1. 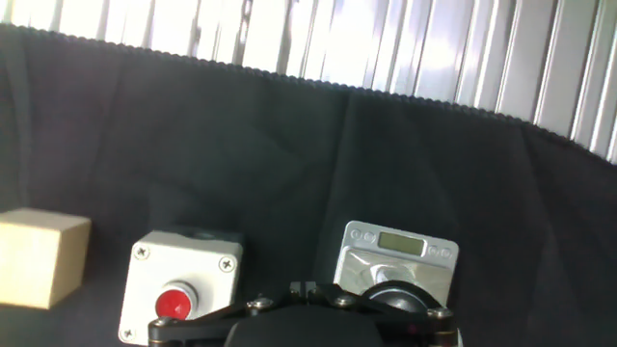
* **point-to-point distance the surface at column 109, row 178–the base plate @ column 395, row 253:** 26.1 cm
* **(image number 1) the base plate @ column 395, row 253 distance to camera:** 39.1 cm
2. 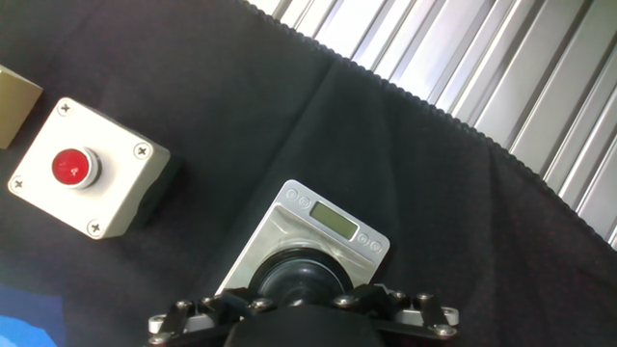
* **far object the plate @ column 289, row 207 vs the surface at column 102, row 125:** The plate @ column 289, row 207
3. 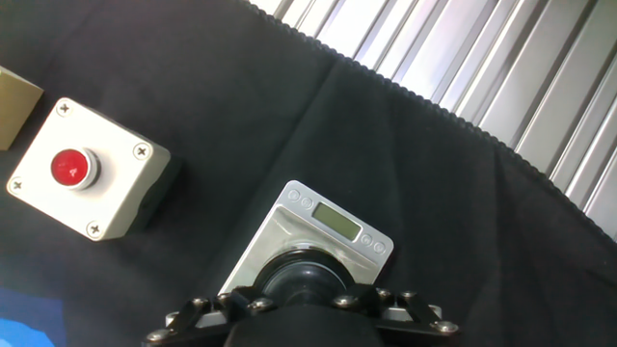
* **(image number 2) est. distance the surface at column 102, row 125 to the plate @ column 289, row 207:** 15.6 cm
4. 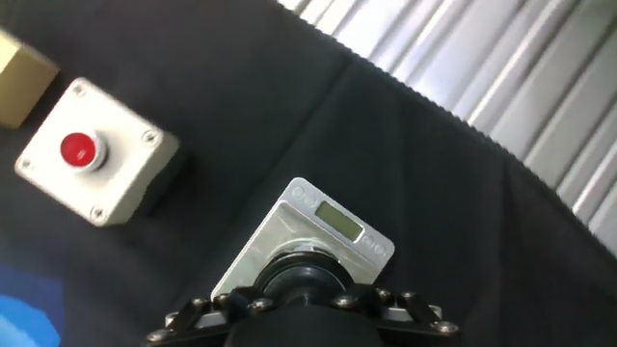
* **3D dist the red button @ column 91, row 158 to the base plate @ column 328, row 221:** 18.7 cm
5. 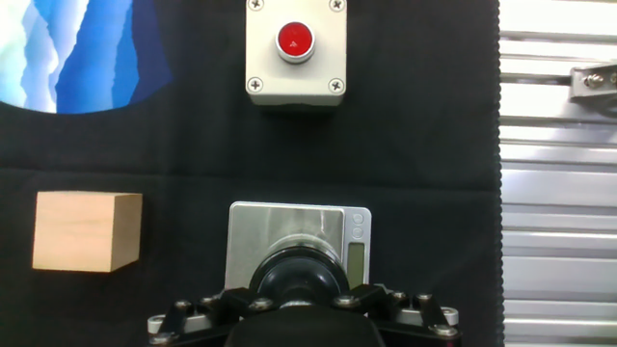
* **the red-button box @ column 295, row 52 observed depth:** 30.9 cm
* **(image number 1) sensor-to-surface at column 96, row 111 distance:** 38.0 cm
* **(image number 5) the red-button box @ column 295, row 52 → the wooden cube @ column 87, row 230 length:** 21.0 cm
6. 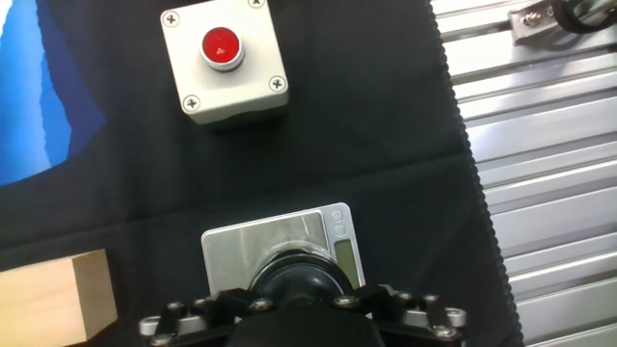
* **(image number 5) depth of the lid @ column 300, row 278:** 22.6 cm
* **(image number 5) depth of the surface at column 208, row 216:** 39.8 cm
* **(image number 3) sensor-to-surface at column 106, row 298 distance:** 36.4 cm
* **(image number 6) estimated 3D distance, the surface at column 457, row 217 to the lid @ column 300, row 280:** 21.8 cm
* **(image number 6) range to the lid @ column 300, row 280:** 21.7 cm
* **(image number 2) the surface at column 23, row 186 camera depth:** 29.2 cm
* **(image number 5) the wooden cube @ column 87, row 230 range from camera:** 33.9 cm
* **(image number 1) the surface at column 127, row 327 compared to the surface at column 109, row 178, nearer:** The surface at column 127, row 327
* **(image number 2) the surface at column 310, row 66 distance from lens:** 39.1 cm
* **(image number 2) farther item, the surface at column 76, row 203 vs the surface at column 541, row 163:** The surface at column 541, row 163
